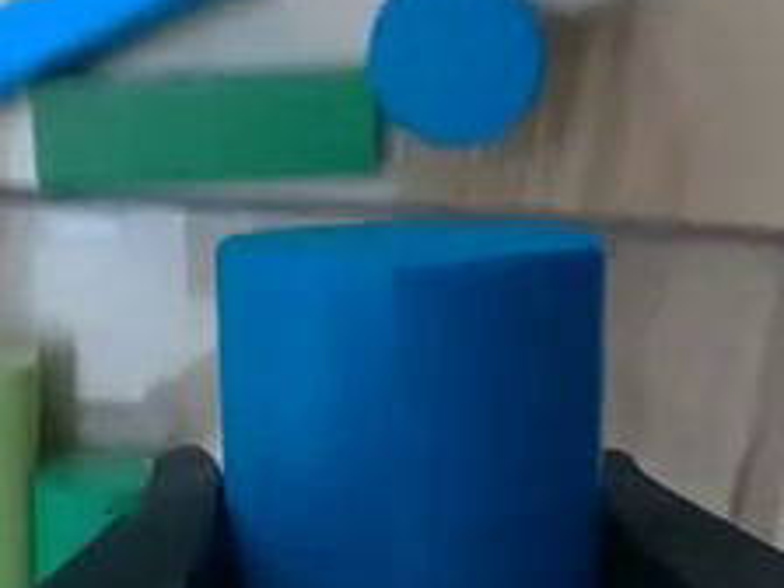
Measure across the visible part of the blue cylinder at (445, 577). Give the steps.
Real size ≈ 2.7 cm
Edge pixels: (243, 577), (596, 577)
Size in pixels = 596 - 243 = 353 px
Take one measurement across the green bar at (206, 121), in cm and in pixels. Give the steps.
Real size ≈ 2.4 cm
Edge pixels: (204, 70), (209, 182)
Size in pixels = √((209 - 204)² + (182 - 70)²) = 112 px
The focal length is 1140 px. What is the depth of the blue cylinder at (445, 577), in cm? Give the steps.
Distance from the camera = focal length · real size / size in pixels = 1140 · 2.7 / 353 = 8.7 cm
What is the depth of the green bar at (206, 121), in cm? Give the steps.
Distance from the camera = focal length · real size / size in pixels = 1140 · 2.4 / 112 = 24.4 cm
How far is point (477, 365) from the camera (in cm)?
8.0
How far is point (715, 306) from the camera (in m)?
0.259
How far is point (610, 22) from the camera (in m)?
0.249
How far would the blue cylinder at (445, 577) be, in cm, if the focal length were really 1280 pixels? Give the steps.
Distance from the camera = focal length · real size / size in pixels = 1280 · 2.7 / 353 = 9.8 cm
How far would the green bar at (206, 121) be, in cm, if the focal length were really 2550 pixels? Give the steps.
Distance from the camera = focal length · real size / size in pixels = 2550 · 2.4 / 112 = 54.6 cm
